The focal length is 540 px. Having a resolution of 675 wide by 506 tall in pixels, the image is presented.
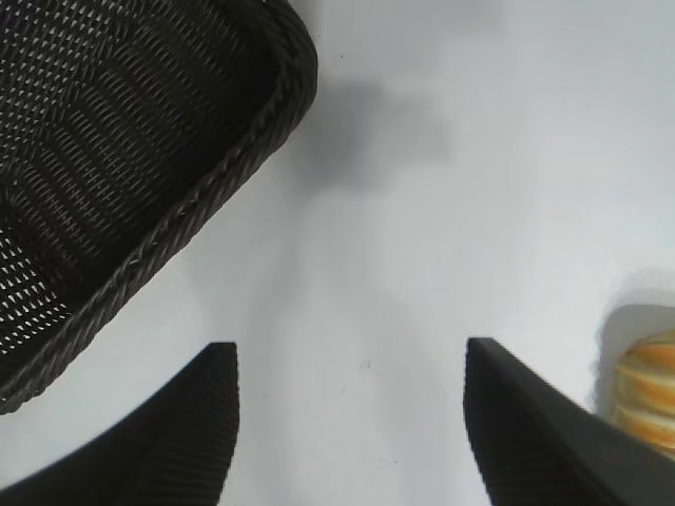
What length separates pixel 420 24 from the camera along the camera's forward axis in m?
0.329

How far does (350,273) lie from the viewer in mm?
339

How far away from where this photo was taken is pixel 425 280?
12.94 inches

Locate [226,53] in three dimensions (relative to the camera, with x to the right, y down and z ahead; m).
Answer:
(-0.072, -0.118, 0.342)

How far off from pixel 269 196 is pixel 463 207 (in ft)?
0.405

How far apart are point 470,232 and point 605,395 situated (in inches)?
4.61

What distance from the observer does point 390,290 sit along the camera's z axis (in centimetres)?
33.4

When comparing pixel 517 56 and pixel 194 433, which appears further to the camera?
pixel 517 56

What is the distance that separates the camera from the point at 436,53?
0.327 m

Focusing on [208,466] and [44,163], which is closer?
[208,466]

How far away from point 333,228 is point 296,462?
15.1 cm

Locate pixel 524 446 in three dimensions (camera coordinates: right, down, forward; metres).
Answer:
(0.030, 0.034, 0.090)

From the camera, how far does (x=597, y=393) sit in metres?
0.306

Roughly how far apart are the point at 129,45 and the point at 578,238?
0.996 ft

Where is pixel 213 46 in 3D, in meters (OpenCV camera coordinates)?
(-0.080, -0.123, 0.344)

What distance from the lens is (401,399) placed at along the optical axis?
331mm

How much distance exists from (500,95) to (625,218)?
0.099 metres

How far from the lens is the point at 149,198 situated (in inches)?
13.88

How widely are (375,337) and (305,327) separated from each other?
4.6 centimetres

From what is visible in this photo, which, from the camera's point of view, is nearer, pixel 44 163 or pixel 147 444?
pixel 147 444

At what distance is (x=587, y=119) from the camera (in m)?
0.307
